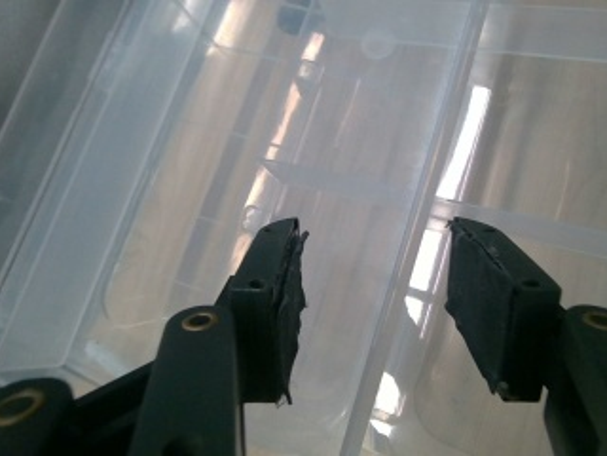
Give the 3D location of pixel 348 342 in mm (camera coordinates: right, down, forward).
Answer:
(32, 81, 290)

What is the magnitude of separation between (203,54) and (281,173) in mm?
161

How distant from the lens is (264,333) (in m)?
0.076

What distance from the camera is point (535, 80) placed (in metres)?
0.289

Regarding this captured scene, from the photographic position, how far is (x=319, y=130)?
1.120 feet

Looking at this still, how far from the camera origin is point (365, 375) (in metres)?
0.280

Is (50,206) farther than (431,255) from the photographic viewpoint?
Yes

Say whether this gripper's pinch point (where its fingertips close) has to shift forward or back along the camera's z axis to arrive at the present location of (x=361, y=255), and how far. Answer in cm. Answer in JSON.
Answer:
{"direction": "forward", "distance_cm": 19.1}

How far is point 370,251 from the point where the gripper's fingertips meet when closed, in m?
0.192

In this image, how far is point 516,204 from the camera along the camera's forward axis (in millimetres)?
273

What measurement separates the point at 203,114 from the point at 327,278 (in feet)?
0.645

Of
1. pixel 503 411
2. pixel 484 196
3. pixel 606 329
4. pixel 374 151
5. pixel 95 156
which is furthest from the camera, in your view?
pixel 95 156

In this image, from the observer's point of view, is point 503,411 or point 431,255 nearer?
point 503,411

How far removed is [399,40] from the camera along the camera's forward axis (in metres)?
0.336

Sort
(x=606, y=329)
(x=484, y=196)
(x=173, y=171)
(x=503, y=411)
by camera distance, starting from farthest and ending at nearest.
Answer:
(x=173, y=171)
(x=484, y=196)
(x=503, y=411)
(x=606, y=329)

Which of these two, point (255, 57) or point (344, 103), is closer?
point (344, 103)

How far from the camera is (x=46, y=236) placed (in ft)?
1.375

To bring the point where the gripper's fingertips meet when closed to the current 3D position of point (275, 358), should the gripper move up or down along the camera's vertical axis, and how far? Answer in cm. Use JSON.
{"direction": "down", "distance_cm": 1.8}

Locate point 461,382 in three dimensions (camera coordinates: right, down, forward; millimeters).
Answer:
(102, 100, 258)

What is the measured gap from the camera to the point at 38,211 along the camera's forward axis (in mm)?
432

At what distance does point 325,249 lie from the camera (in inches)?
12.33

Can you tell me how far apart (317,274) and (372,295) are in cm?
4.5

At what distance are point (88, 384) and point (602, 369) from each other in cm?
38.9

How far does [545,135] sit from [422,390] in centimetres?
19.6

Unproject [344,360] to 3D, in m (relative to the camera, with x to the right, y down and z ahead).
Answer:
(0.029, 0.093, 0.288)

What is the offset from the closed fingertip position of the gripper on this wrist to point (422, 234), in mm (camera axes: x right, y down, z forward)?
(67, -2, 179)

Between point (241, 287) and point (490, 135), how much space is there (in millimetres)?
272
